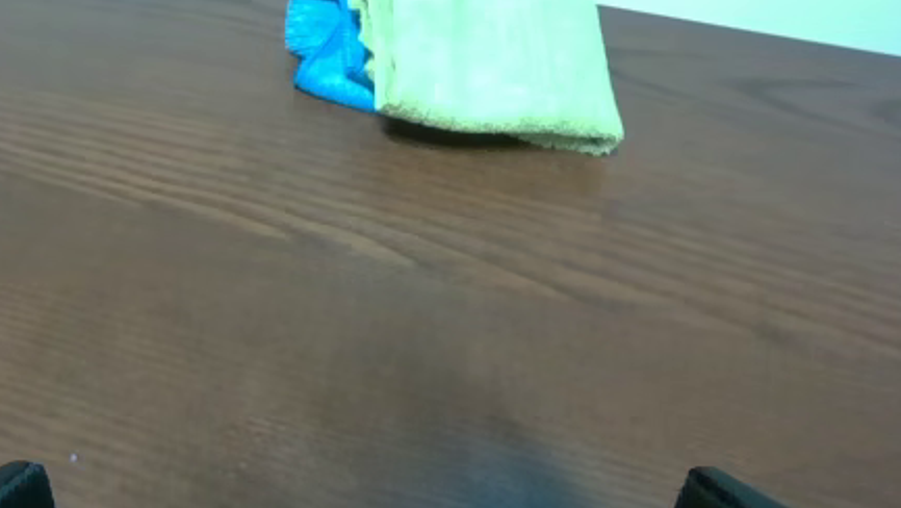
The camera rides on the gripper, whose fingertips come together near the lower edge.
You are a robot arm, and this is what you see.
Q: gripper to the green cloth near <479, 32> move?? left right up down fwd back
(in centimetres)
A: About 7.1 cm to the right, 1.8 cm up and 33.6 cm forward.
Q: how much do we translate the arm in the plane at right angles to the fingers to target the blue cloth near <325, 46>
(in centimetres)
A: 2.0 cm to the left and 0.5 cm up, then it's aligned.
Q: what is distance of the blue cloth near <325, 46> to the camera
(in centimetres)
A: The blue cloth near <325, 46> sits about 42.6 cm away.
